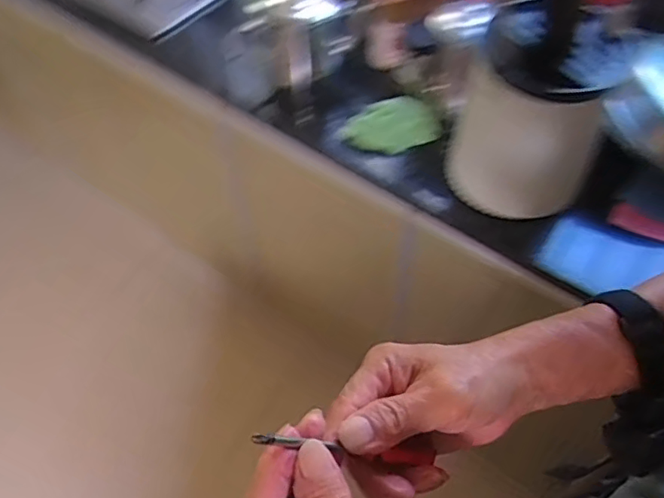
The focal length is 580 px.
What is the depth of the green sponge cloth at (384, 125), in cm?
88.4
